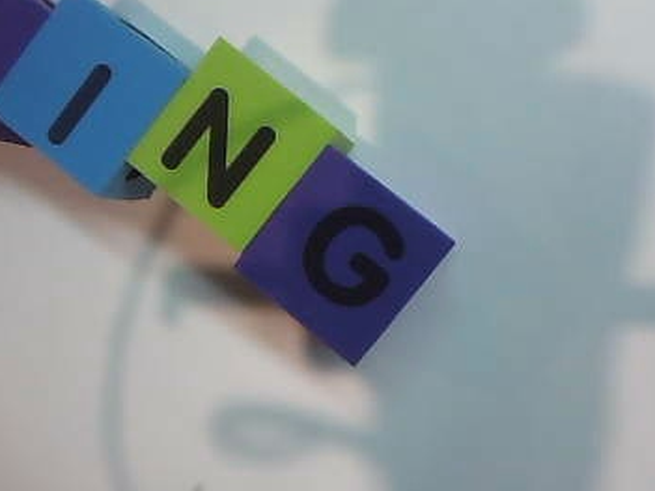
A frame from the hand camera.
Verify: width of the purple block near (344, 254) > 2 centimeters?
Yes
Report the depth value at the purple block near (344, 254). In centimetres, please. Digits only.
26
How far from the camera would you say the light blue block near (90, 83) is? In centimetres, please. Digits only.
28
